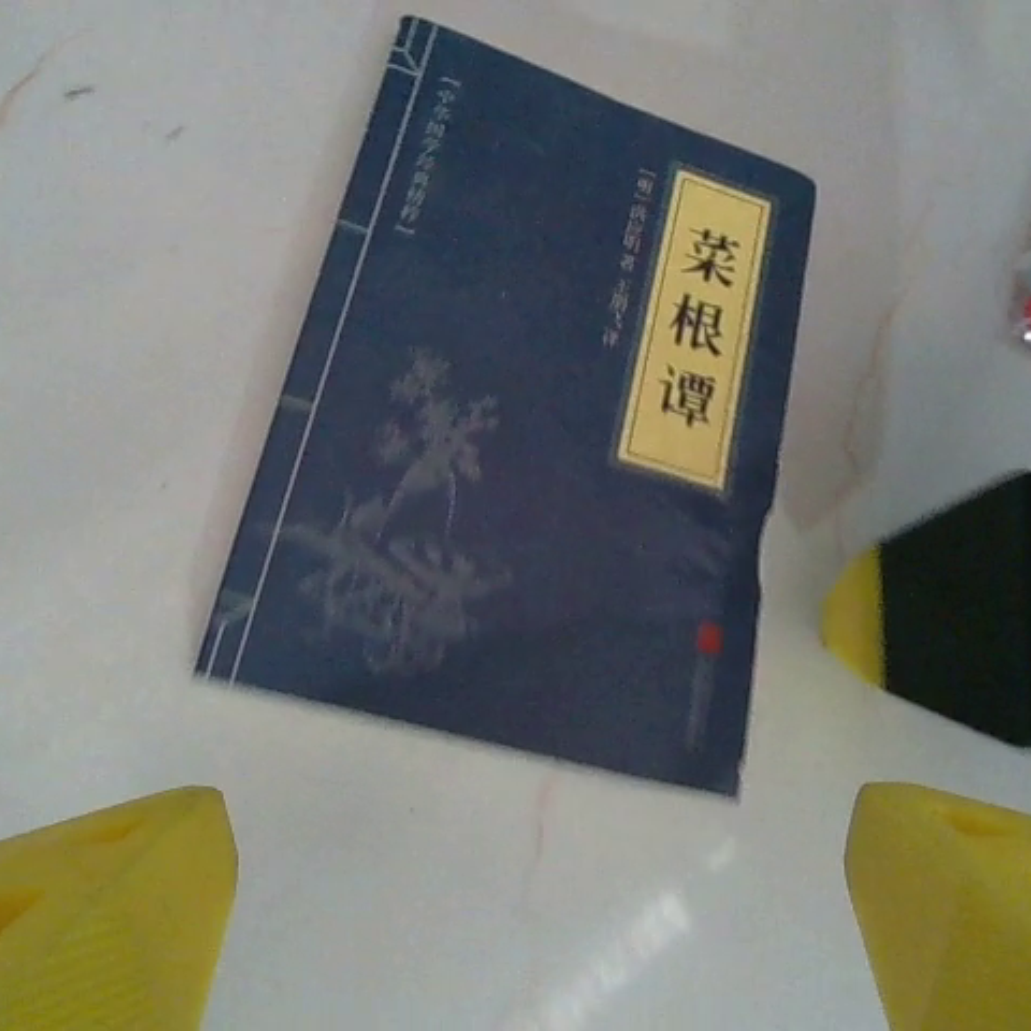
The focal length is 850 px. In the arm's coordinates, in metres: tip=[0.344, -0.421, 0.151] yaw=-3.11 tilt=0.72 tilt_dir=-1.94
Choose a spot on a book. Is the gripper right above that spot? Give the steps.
Book: pixel (527, 430)
Spot straight below the gripper: (379, 753)
Offset right in the image ≈ 0.035 m
Offset up in the image ≈ 0.080 m
Image right, in the arm's axes = (cos(yaw), sin(yaw)) = (cos(-3.11), sin(-3.11)) = (-1.000, -0.032)
Image up, in the arm's axes = (-sin(yaw), cos(yaw)) = (0.032, -1.000)
Move = offset right × image right + offset up × image up = 0.035 × (-1.000, -0.032) + 0.080 × (0.032, -1.000) = (-0.032, -0.081) m
New position = tip + move = (0.344, -0.421) + (-0.032, -0.081) = (0.312, -0.502) m
Distance to move = √((-0.032)² + (-0.081)²) = 0.087 m
Lined up (within 0.02 m)? 0.087 ≥ 0.02, so no
